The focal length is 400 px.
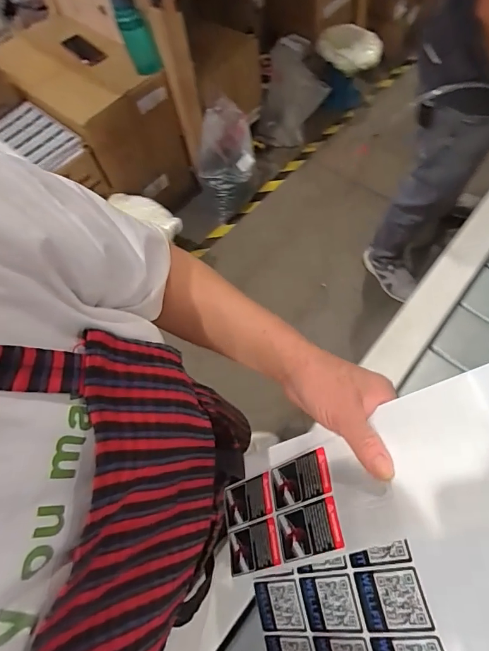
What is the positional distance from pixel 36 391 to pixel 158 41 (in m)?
1.415

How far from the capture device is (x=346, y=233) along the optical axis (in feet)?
6.132

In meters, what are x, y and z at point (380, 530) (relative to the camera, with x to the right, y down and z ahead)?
(0.094, 0.138, 0.277)

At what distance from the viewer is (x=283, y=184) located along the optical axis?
1.920m

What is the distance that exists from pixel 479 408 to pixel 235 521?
249mm

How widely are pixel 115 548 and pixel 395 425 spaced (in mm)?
187

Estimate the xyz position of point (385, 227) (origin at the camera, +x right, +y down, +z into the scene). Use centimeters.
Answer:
(46.1, -32.1, 123.9)

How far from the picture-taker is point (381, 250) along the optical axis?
137.0 centimetres

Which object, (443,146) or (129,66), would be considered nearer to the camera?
(443,146)

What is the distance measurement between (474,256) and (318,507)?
21.60 inches

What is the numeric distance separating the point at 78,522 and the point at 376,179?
1814 mm

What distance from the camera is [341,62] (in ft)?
5.921

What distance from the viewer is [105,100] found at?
1297mm

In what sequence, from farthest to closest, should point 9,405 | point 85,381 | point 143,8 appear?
1. point 143,8
2. point 85,381
3. point 9,405

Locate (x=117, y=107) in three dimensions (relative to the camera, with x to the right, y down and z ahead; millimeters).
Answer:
(-401, -710, 1305)

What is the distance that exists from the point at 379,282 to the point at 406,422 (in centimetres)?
130.2

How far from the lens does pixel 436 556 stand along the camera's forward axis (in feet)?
0.819

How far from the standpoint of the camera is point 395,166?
162.5 cm

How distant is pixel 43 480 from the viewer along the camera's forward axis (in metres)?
0.198

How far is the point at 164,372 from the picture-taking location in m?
0.266

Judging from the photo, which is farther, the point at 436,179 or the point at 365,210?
the point at 365,210

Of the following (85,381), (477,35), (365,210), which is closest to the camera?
(85,381)

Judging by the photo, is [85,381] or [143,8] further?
[143,8]
